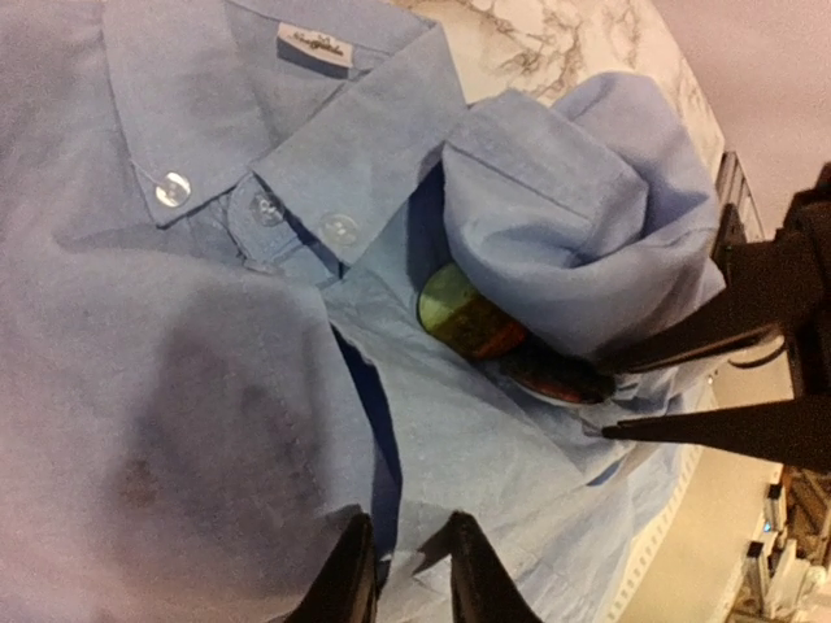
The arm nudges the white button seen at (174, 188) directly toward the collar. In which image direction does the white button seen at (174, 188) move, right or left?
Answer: right
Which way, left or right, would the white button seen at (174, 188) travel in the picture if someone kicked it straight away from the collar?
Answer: left
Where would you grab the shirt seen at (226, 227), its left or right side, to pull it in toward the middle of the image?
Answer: right
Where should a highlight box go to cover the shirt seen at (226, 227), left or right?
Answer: left
